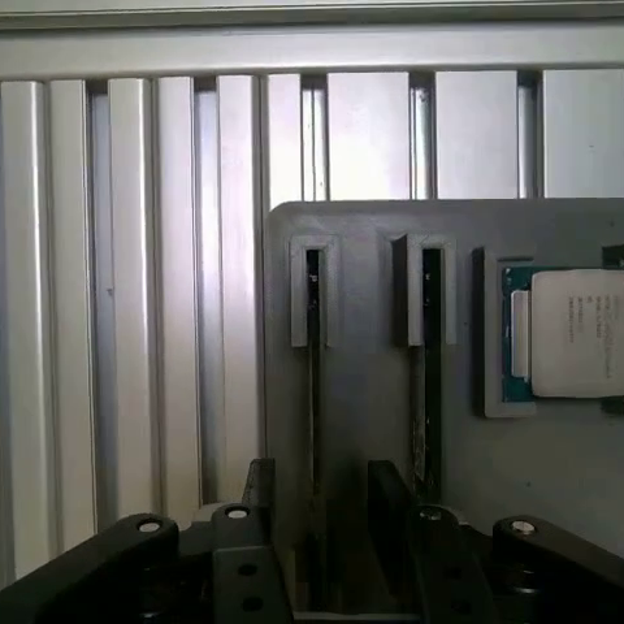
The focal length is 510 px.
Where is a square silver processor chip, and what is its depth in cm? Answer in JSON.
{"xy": [586, 311], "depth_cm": 16.7}
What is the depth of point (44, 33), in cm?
18.5
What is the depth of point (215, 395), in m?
0.188
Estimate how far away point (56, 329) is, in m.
0.186
